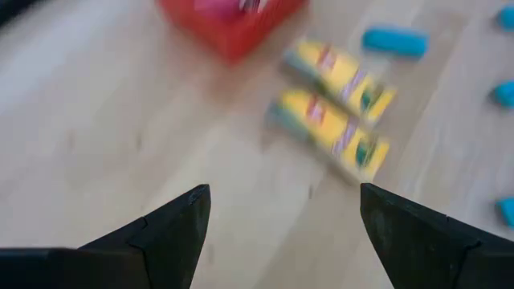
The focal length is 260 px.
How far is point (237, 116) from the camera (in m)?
0.21
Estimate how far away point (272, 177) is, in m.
0.20
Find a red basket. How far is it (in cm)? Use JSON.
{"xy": [234, 37], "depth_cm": 18.9}
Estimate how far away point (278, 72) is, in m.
0.23
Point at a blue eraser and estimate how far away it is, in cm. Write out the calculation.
Location: (402, 42)
Edges: (362, 37), (427, 45)
Span in the image = √((427 - 362)² + (45 - 37)²) = 65 px
True span ≈ 6.0 cm
Distance = focal length × true span / span in the image = 260 × 6.0 / 65 = 24.0 cm
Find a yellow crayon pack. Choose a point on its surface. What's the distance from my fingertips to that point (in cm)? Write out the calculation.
Where the fingertips would meet: at (283, 193), depth ≈ 11.0 cm
Yellow crayon pack: at (325, 64), depth ≈ 20.9 cm
Forward = object depth - fingertip depth = 20.9 - 11.0 = 9.9 cm
Right of the fingertips ≈ 4.3 cm
Down from the fingertips ≈ -8.6 cm
Total distance = √(forward² + right² + down²) = √(9.9² + 4.3² + (-8.6)²) = 13.8 cm
